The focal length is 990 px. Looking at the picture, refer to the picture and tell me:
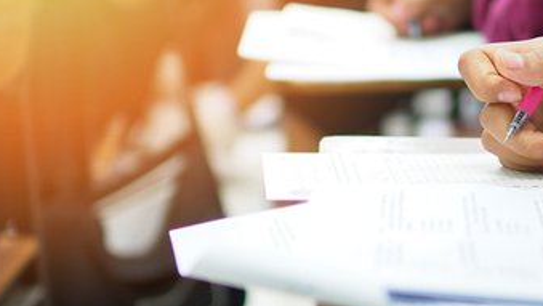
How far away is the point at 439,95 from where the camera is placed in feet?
14.0

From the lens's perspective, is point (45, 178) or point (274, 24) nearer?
point (274, 24)

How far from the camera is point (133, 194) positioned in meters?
2.32

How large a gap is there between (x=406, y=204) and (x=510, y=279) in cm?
12

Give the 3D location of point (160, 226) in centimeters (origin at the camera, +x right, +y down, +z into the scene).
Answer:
(-23, 16, 211)

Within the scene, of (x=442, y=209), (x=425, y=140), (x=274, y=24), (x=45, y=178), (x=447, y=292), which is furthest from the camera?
(x=45, y=178)

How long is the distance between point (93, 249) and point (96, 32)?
396 mm

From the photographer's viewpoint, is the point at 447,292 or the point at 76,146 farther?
the point at 76,146

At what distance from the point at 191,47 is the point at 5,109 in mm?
1907

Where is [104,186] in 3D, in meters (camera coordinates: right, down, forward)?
(-0.34, 0.07, 2.08)

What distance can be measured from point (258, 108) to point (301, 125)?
6.60ft

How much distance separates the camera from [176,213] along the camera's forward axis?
208 centimetres

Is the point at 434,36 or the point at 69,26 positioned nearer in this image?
the point at 434,36

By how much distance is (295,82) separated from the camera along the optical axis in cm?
104

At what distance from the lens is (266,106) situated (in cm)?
410

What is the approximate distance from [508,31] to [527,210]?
564mm

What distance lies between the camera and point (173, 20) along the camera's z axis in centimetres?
252

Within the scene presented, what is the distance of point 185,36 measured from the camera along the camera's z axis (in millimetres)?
3177

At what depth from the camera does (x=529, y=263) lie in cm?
48

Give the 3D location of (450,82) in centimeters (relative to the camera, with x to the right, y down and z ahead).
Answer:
(19, -8, 104)

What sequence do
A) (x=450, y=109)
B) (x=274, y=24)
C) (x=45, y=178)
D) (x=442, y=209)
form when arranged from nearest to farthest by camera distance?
(x=442, y=209), (x=274, y=24), (x=45, y=178), (x=450, y=109)

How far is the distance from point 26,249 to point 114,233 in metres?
0.83

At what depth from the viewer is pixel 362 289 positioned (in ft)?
1.49
